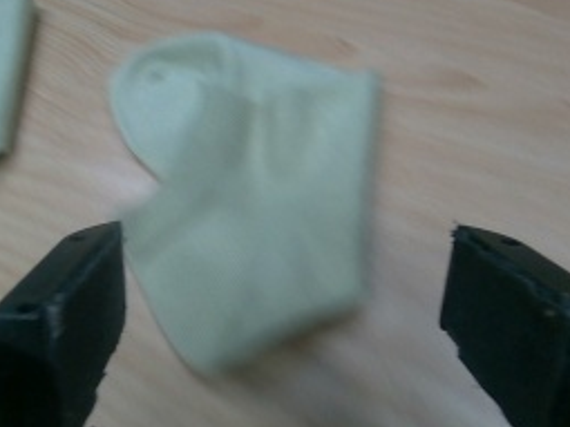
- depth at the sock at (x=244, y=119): 185 millimetres
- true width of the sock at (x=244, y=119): 76 millimetres
